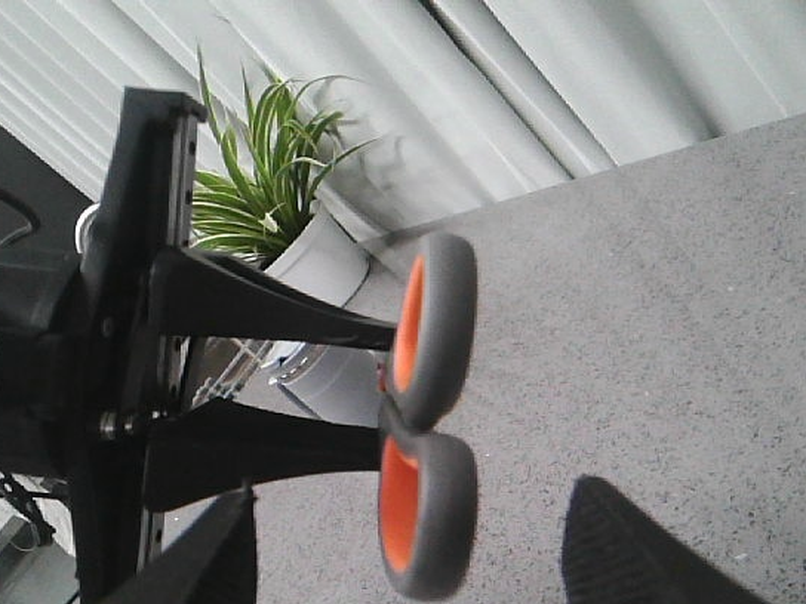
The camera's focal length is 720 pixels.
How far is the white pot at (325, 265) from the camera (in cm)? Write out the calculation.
Actual size ≈ 12.3 cm
Opposite edges: (295, 241), (354, 292)
Apparent size = √((354 - 295)² + (292 - 241)²) = 78 px
Depth = focal length · actual size / apparent size = 720 · 12.3 / 78 = 113.5 cm
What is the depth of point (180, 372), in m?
0.236
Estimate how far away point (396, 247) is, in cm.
116.4
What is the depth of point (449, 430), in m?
0.674
